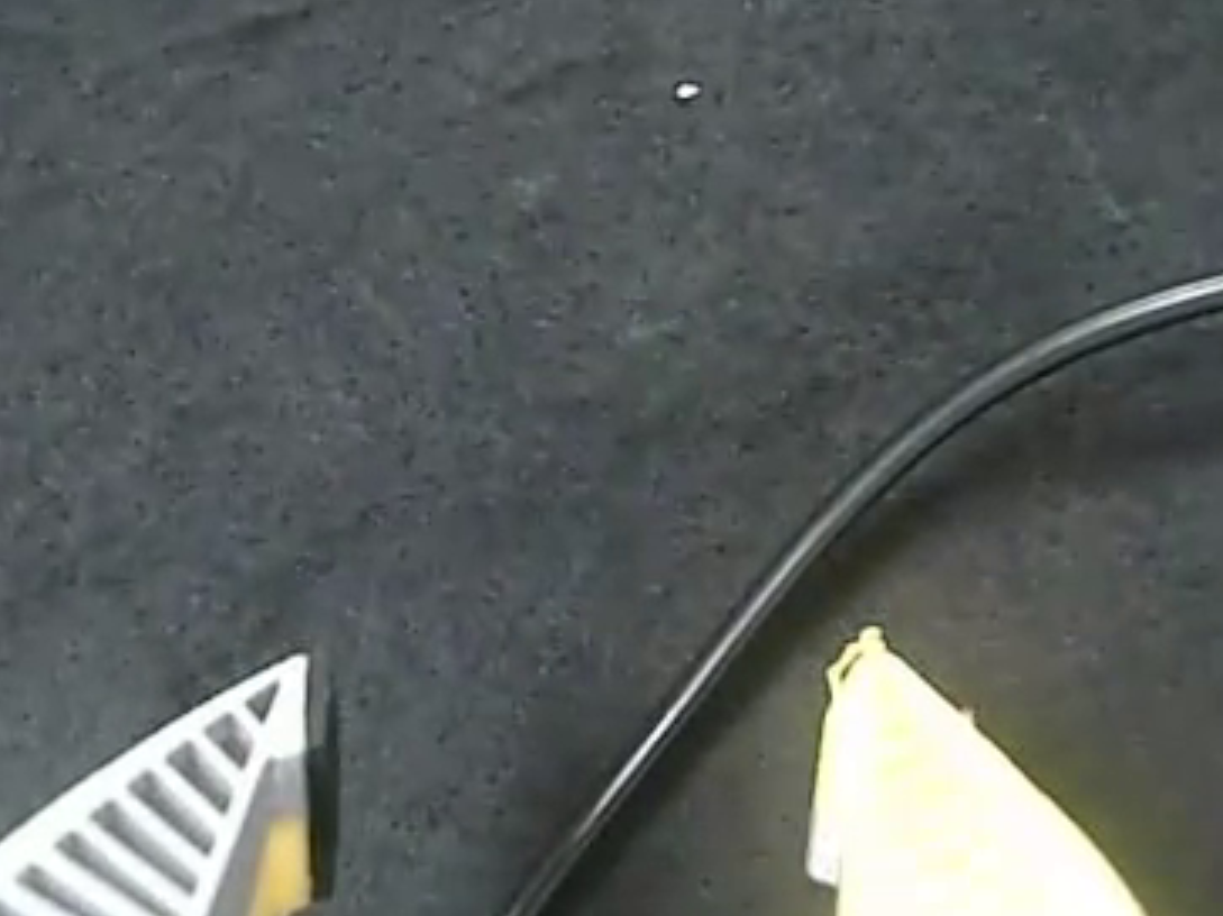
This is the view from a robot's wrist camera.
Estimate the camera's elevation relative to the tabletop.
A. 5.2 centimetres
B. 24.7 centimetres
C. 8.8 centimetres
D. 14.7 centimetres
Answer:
D
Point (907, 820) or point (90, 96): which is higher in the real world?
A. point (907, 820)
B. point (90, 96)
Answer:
A
